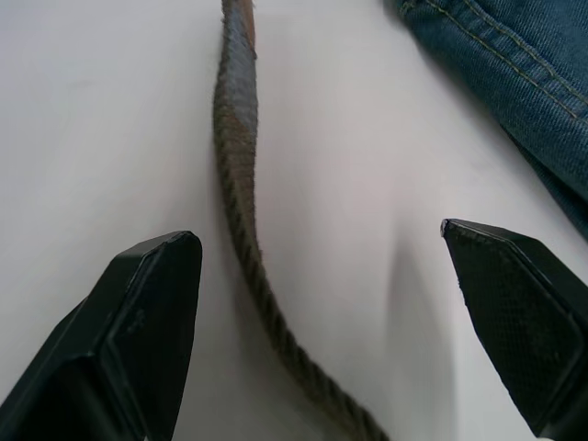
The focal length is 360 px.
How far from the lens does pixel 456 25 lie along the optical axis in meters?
0.159

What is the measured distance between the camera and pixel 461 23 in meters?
0.158

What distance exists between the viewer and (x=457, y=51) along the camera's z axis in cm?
16.1

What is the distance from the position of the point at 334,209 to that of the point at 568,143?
0.093m

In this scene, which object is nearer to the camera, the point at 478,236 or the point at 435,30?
the point at 478,236

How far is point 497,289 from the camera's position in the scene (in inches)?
2.91

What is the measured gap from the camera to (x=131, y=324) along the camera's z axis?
6.0 centimetres

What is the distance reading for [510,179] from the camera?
14.6 cm

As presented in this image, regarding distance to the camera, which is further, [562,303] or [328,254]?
[328,254]

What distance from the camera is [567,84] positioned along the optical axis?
0.140 m

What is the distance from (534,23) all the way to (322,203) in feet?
0.406

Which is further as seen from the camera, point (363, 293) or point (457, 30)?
point (457, 30)

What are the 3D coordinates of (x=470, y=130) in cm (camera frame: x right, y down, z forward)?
(7.8, -3.9, 15.6)

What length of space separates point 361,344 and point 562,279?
54mm

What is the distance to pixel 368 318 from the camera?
4.21 inches

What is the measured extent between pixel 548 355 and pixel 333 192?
81mm

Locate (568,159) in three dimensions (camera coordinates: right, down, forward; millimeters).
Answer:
(105, -22, 134)
